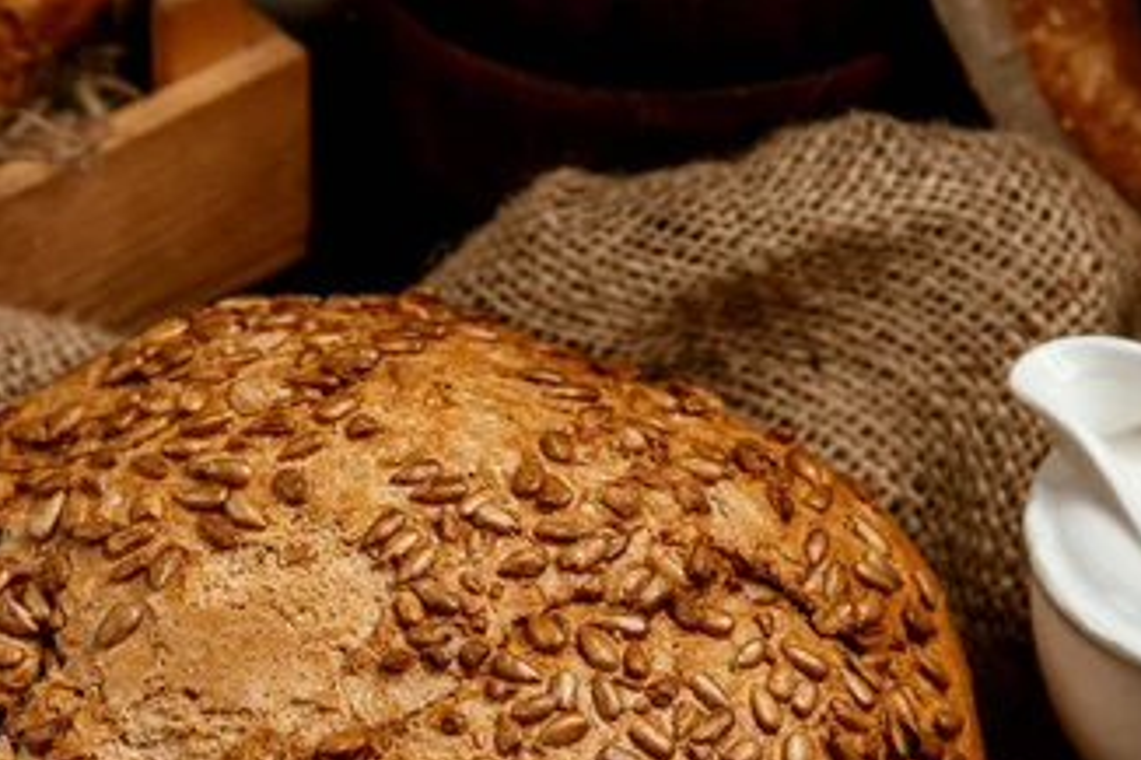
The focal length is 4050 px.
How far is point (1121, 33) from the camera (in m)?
0.769
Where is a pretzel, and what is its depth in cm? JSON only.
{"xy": [1111, 33], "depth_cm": 76.8}
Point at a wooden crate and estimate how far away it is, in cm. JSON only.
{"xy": [145, 176], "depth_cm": 82.2}
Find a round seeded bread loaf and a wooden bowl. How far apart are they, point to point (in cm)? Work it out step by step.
Round seeded bread loaf: pixel (379, 751), depth ≈ 63.9 cm
Wooden bowl: pixel (554, 110), depth ≈ 79.3 cm
Gap in the image plane ≈ 11.6 cm
Depth gap = 79.3 - 63.9 = 15.4 cm
Total distance = sqrt(gap in the image plane^2 + depth gap^2) = sqrt(11.6^2 + 15.4^2) = 19.3 cm
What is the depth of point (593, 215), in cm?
76.0
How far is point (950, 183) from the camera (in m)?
0.744
